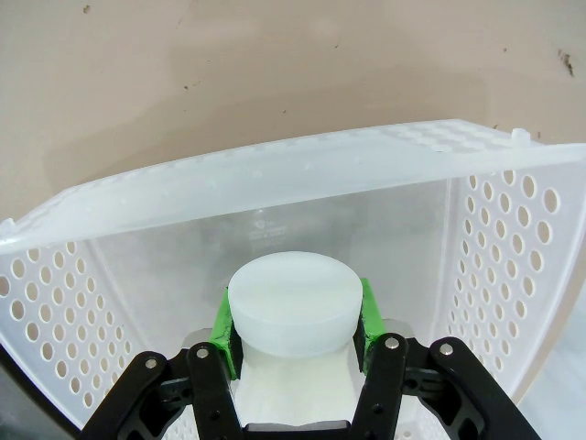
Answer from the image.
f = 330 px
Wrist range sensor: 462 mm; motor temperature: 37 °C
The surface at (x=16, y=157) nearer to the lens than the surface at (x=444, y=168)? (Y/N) N
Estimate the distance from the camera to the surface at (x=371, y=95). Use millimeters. About 129 mm
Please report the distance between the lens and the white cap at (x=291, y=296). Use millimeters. About 121 mm
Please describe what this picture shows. A black gripper with green fingertips holds a white, round-topped object in front of a translucent white plastic basket with perforated sides, which rests on a beige surface.
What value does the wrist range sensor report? The wrist range sensor reports 462 mm.
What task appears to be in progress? The gripper appears to be placing a white container into a plastic basket or lifting it out.
